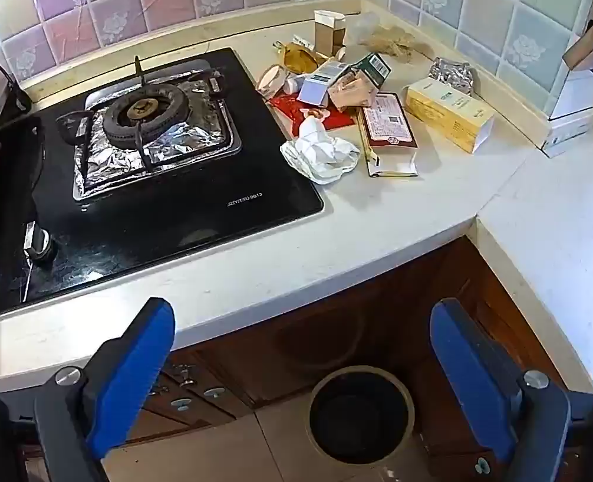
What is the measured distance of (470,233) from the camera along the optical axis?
0.38 m

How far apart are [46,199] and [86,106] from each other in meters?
0.20

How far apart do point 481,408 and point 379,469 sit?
3.206ft

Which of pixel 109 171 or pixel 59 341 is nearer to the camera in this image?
pixel 59 341

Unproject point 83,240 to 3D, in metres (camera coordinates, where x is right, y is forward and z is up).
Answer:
(-0.234, 0.351, -0.004)

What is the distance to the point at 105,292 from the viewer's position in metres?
0.32

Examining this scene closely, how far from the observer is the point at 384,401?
32.88 inches

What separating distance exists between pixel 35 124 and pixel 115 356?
2.053 ft

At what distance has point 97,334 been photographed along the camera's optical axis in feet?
0.98

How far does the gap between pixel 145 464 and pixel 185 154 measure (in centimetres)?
91.5

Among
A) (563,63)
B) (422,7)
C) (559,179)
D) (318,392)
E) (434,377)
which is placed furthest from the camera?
(318,392)

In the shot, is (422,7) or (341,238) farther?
(422,7)

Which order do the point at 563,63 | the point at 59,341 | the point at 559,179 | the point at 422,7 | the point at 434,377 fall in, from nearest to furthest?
the point at 59,341, the point at 563,63, the point at 559,179, the point at 422,7, the point at 434,377

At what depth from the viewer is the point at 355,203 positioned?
1.242 feet

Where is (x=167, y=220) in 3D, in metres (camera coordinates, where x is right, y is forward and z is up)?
(-0.136, 0.364, 0.020)

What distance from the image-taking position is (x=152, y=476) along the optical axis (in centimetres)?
81.6

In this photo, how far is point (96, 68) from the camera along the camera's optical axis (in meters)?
0.56

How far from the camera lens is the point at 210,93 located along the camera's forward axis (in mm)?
475

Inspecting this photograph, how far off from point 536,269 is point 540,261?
0.050 ft

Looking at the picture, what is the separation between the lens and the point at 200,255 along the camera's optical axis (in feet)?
1.14

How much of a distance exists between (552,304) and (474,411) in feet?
1.01

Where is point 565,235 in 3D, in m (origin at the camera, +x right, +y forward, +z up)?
(0.315, 0.340, -0.002)

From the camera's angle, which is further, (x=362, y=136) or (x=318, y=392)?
(x=318, y=392)
